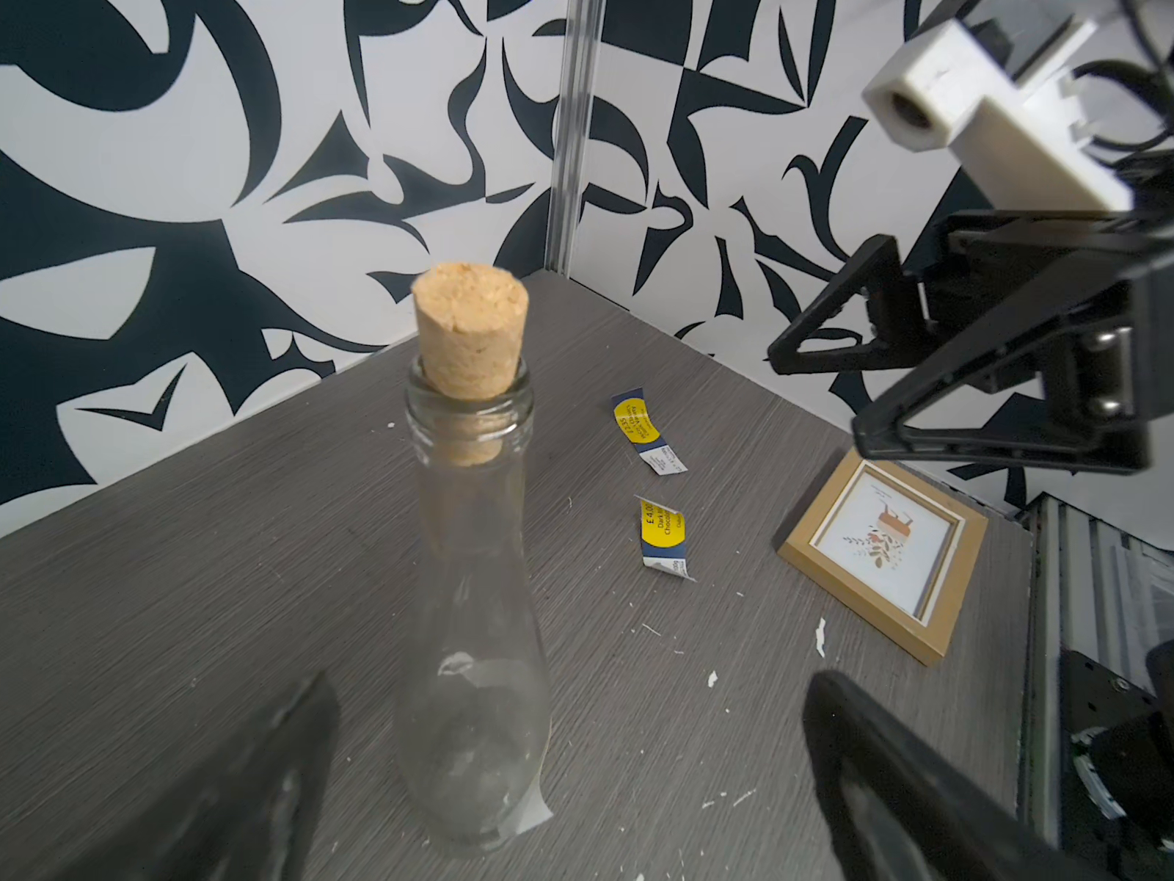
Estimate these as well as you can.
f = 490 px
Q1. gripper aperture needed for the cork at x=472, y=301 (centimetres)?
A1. Approximately 1.9 cm.

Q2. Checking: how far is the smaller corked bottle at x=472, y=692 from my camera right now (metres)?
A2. The camera is 0.170 m from the smaller corked bottle at x=472, y=692.

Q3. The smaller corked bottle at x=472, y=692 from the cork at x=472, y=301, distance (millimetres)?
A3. About 134 mm, straight-line.

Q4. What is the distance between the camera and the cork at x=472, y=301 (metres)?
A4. 0.094 m, roughly.

